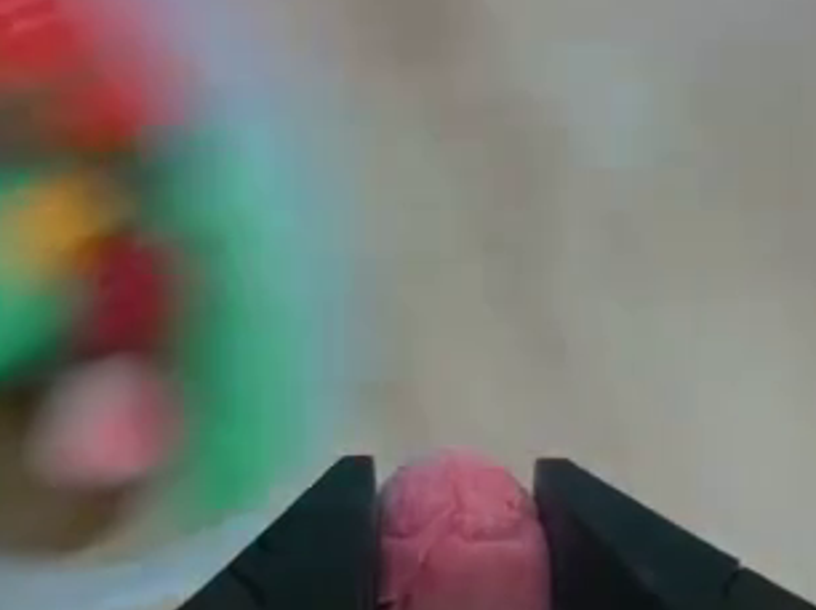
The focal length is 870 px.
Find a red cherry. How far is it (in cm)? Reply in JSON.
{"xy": [134, 297], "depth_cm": 19.8}
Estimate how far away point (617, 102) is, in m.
0.18
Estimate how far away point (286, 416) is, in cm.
21.1
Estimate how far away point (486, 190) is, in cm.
19.5
